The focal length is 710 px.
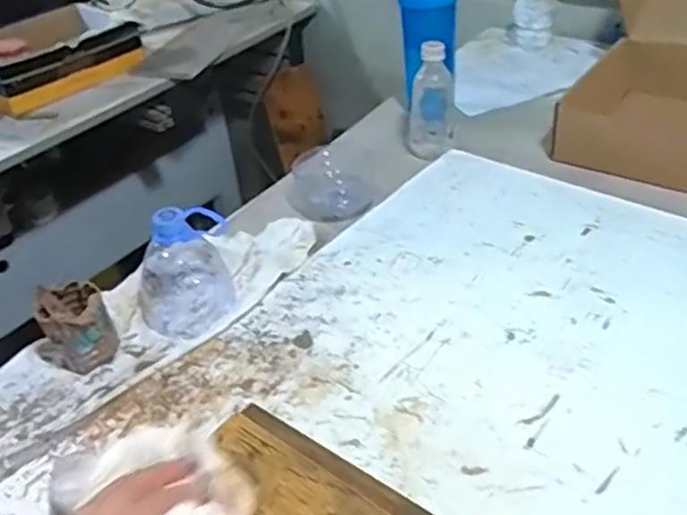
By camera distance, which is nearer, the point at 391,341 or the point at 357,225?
the point at 391,341

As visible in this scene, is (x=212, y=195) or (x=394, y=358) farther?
(x=212, y=195)

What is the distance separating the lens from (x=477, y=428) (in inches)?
24.68

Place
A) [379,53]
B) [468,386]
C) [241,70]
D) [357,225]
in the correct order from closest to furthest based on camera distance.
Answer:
[468,386]
[357,225]
[379,53]
[241,70]

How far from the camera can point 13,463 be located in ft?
2.12

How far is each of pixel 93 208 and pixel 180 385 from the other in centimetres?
127.0

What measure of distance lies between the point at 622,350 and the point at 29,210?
5.158ft

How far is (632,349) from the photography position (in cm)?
68.8

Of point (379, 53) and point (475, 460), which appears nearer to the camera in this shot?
point (475, 460)

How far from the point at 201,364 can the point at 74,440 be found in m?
0.14

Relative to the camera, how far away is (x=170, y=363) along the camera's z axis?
0.73 meters

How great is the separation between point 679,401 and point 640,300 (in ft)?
0.45

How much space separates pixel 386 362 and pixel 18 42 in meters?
1.10

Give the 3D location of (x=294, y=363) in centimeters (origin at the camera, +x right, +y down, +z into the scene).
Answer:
(-4.9, 10.7, 71.3)

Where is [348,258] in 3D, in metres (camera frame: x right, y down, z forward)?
(0.006, 0.002, 0.844)

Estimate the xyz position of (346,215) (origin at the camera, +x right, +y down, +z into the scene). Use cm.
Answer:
(0.4, -5.6, 93.0)

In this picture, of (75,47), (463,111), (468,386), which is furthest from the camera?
(75,47)

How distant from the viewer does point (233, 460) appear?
472 millimetres

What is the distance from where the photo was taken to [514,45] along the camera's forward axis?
134.3 centimetres

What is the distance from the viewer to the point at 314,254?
2.811 ft

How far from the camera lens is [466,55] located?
1315 mm

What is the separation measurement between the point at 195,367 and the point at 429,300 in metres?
0.26

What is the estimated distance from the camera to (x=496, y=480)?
581 millimetres
